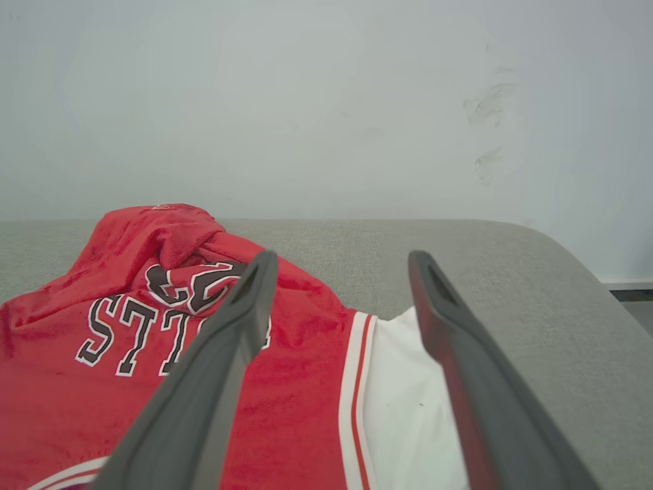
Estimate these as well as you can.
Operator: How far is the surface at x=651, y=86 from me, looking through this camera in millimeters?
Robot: 518 mm.
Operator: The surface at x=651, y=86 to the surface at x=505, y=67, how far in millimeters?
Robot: 269 mm.
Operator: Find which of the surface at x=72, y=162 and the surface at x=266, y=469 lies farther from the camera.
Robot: The surface at x=72, y=162.
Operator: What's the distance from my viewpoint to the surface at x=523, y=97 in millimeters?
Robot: 535 mm.
